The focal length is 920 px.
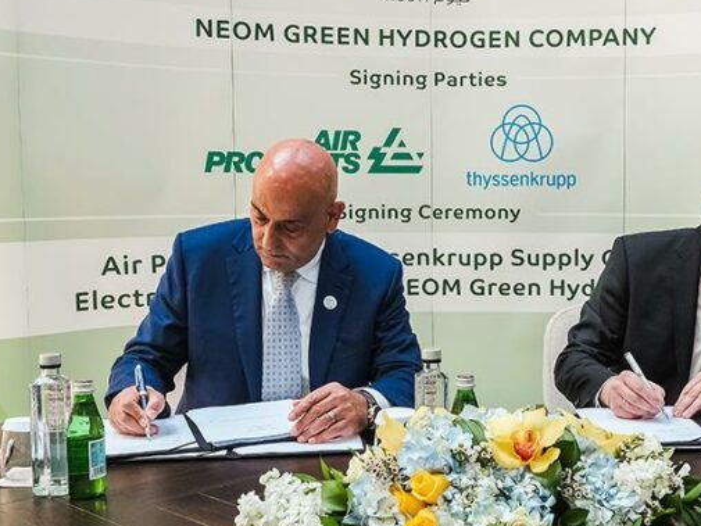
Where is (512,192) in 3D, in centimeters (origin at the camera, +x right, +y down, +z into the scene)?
(63, -27, 351)

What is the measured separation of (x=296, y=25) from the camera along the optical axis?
340 centimetres

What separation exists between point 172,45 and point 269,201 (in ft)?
3.56

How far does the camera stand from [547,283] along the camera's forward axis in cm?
352

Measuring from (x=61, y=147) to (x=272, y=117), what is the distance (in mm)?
741

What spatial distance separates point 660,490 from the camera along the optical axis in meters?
1.27

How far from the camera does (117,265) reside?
3.31m

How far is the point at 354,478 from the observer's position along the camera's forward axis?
4.32ft

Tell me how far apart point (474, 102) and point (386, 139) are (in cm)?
37

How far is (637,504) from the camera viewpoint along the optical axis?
4.09 ft

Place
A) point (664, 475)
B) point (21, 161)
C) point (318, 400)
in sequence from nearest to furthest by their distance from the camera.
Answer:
1. point (664, 475)
2. point (318, 400)
3. point (21, 161)

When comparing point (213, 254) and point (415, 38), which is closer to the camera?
point (213, 254)

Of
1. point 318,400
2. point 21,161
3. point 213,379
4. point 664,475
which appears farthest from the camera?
point 21,161

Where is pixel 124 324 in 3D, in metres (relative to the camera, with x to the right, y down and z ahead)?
(-0.80, 0.22, 3.35)

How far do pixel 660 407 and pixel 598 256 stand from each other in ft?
4.66

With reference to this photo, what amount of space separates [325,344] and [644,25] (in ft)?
5.86

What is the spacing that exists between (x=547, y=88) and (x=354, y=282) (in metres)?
1.30

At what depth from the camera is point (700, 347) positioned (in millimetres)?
2736

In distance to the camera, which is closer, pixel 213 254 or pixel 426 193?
pixel 213 254

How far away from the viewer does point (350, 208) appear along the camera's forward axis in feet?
11.5

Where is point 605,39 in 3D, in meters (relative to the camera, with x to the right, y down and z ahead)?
(0.96, -0.84, 3.39)

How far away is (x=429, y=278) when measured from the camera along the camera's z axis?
3548mm

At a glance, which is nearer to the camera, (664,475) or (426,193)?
(664,475)
